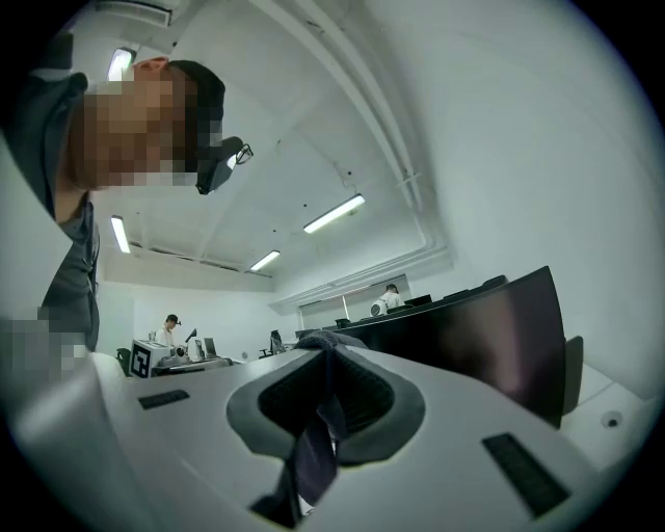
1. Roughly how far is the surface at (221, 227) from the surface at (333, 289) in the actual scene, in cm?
Roughly 300.1 cm
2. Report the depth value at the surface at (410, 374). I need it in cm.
Roughly 6.1 cm
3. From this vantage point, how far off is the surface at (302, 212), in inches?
Roughly 122.6 in
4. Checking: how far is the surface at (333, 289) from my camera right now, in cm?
Roughly 397.8 cm
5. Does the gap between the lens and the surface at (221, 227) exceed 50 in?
Yes
